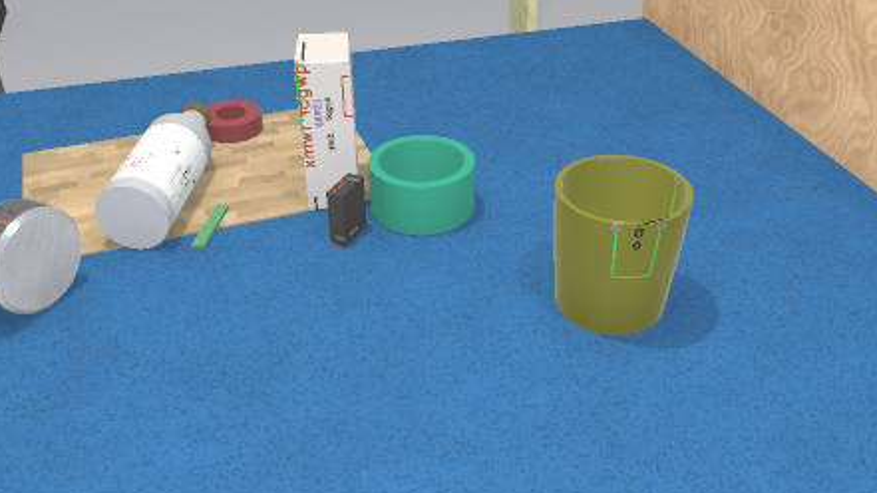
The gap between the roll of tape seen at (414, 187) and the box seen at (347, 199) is 11 mm.
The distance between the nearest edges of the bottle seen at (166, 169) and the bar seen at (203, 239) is 22 mm.
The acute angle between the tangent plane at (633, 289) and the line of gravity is 5°.
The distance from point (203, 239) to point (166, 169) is 67 mm.
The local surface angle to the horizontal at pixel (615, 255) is 87°.
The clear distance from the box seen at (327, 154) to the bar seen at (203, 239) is 73 mm.
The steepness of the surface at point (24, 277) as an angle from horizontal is 90°.
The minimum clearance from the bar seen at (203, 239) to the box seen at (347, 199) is 105 mm.
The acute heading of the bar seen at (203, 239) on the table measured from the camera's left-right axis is 82°.
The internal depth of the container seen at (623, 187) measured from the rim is 97 mm.
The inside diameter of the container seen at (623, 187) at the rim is 89 mm.
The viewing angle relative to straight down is 55°.
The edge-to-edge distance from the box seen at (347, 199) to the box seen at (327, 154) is 23 mm.
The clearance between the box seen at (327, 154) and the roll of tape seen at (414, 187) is 11 mm.
